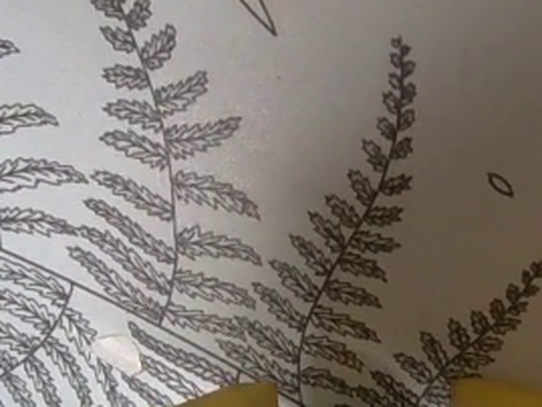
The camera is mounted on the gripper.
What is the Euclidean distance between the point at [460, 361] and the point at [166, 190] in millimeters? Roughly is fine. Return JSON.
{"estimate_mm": 40}
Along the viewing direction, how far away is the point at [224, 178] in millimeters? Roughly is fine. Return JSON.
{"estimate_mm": 94}
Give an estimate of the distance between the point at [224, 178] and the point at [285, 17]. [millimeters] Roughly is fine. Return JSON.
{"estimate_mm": 21}
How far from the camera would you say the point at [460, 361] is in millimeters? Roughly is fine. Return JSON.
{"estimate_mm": 92}
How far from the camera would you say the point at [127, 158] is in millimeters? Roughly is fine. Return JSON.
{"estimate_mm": 98}
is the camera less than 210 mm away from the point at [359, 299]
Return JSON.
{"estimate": true}
